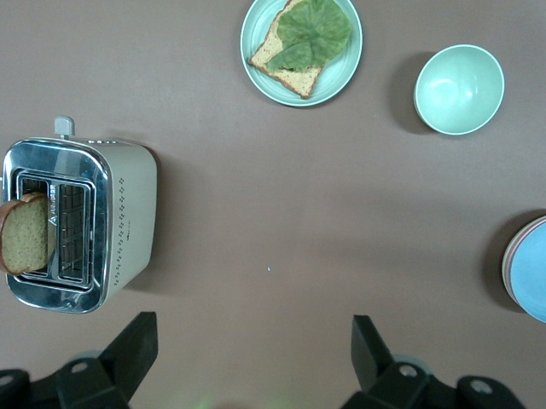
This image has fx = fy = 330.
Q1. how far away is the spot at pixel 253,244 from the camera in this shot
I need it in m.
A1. 0.630 m or so.

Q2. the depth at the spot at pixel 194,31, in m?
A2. I'd estimate 0.563 m.

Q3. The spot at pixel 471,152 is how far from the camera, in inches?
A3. It's about 22.7 in away.

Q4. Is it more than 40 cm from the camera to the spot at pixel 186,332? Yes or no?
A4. yes

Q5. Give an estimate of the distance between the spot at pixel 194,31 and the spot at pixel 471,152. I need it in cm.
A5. I'd say 52.4 cm.

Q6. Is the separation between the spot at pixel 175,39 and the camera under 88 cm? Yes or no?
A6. yes

